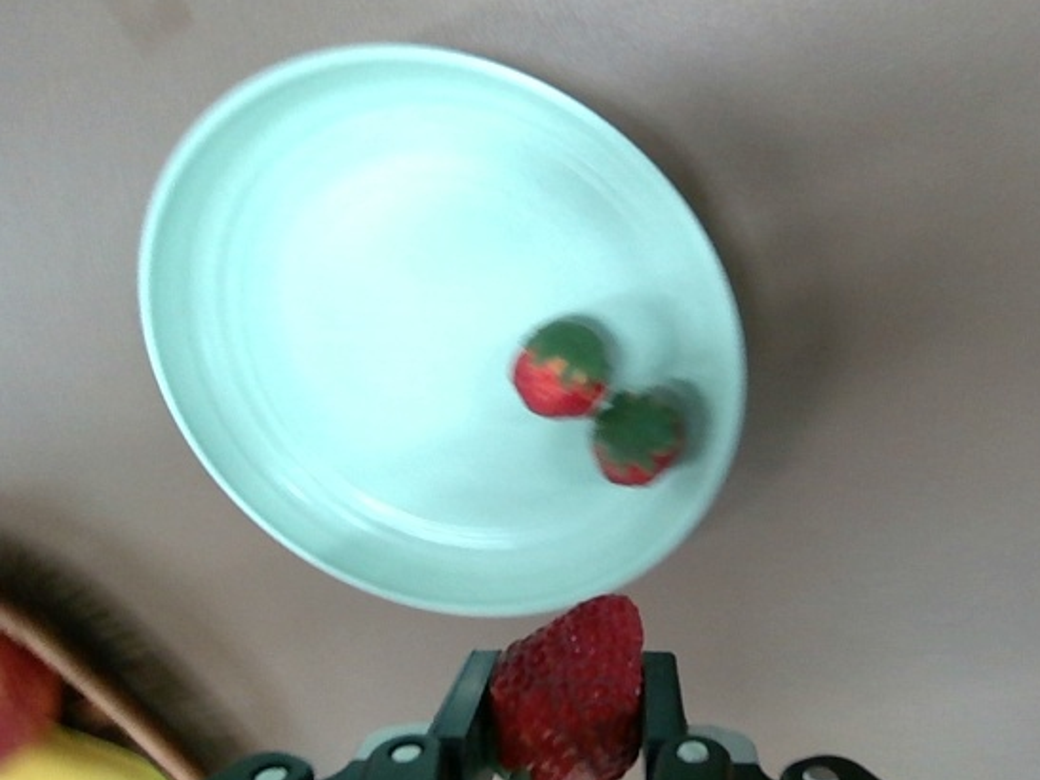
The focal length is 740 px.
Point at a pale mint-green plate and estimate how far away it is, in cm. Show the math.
Pixel: (305, 293)
Edge pixels: (177, 146), (702, 513)
Size in the image = sqrt((702 - 177)^2 + (513 - 146)^2) = 641 px
Actual size: about 19.7 cm
Distance from the camera = focal length * actual size / size in the image = 740 * 19.7 / 641 = 22.7 cm
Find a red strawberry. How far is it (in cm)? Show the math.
Pixel: (565, 693)
Edge pixels: (489, 701), (641, 701)
Size in the image = 641 - 489 = 152 px
Actual size: about 2.9 cm
Distance from the camera = focal length * actual size / size in the image = 740 * 2.9 / 152 = 14.1 cm
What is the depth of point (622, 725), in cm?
13.5
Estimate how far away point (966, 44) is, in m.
0.20
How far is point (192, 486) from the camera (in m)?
0.31
